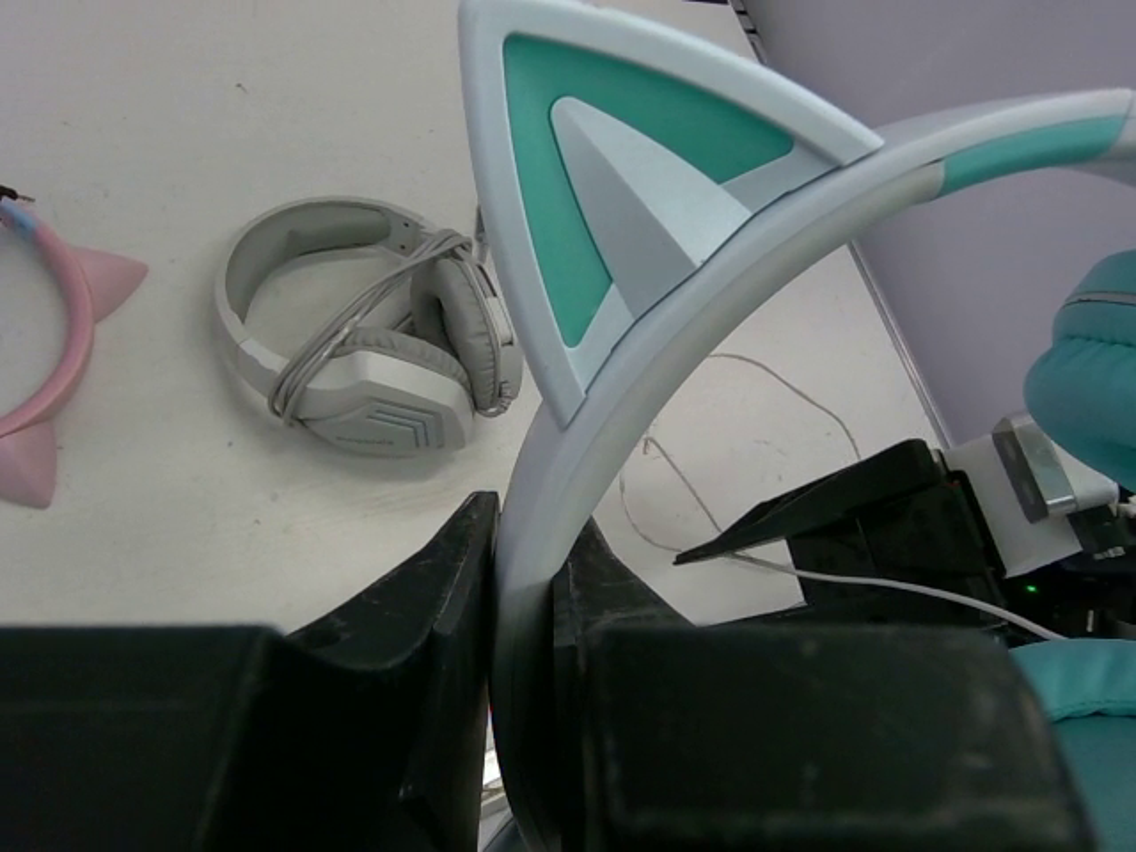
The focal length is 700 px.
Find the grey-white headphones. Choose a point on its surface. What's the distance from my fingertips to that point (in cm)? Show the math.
Where the fingertips would meet: at (529, 511), depth ≈ 14.9 cm
Grey-white headphones: at (380, 391), depth ≈ 41.6 cm
Ahead = object depth - fingertip depth = 41.6 - 14.9 = 26.7 cm
Right of the fingertips ≈ -9.8 cm
Down from the fingertips ≈ -4.1 cm
Total distance = √(ahead² + right² + down²) = √(26.7² + (-9.8)² + (-4.1)²) = 28.7 cm
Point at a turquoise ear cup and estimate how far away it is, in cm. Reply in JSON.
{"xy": [1083, 382], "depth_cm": 11.7}
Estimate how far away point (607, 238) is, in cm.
8.5
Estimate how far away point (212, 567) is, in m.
0.432
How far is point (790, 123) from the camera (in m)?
0.080
